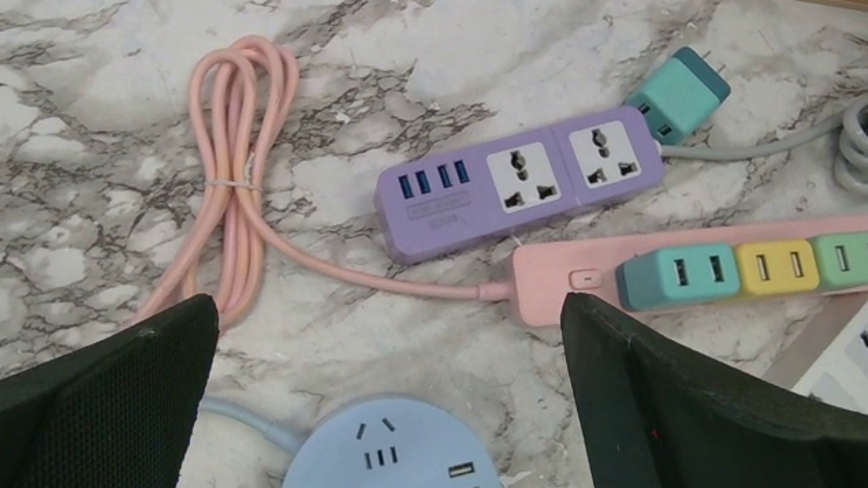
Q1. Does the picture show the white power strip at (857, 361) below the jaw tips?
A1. Yes.

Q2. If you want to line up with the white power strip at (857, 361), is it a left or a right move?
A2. I'd say right.

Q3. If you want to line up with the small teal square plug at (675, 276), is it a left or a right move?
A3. I'd say right.

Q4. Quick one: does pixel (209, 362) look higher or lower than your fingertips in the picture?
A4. In the picture, pixel (209, 362) appears lower than the fingertips.

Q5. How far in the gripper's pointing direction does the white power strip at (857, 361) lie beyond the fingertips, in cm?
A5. Something like 6.7cm.

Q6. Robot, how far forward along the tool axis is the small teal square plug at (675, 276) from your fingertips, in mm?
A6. About 76mm.

